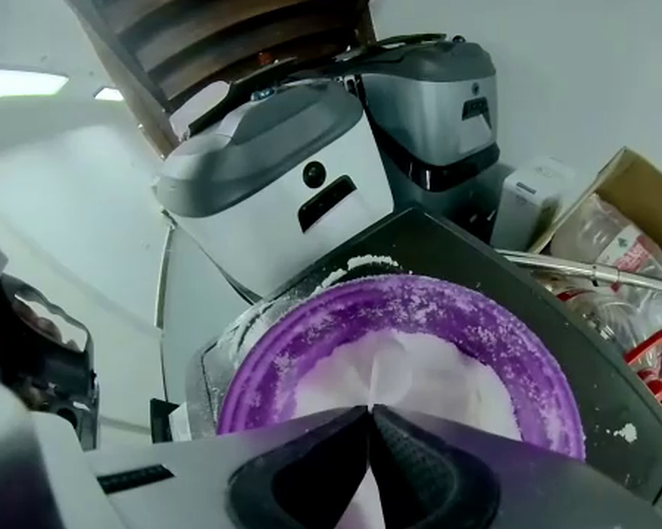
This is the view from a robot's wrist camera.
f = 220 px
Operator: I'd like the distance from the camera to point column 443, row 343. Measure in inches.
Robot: approximately 4.9 in
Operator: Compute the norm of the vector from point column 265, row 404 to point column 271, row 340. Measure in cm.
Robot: approximately 4.4 cm
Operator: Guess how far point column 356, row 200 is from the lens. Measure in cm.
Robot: approximately 54.3 cm
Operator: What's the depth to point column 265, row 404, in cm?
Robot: approximately 12.1 cm
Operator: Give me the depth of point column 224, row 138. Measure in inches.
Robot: approximately 14.2 in
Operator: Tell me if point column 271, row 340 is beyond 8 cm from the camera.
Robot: yes
